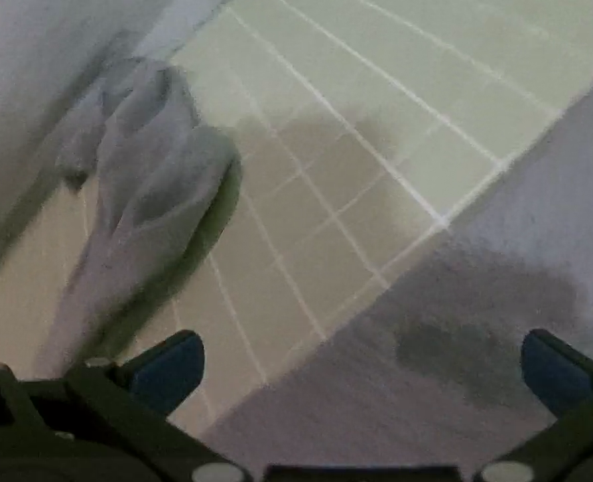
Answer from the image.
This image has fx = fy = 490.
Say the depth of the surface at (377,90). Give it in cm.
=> 26.1 centimetres.
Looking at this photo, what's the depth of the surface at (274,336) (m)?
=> 0.221 metres.
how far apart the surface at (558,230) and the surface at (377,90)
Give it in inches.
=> 5.3 inches.
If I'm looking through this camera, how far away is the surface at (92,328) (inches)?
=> 11.9 inches.
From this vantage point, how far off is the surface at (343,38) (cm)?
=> 30.7 centimetres.
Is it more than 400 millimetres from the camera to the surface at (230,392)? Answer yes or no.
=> No.
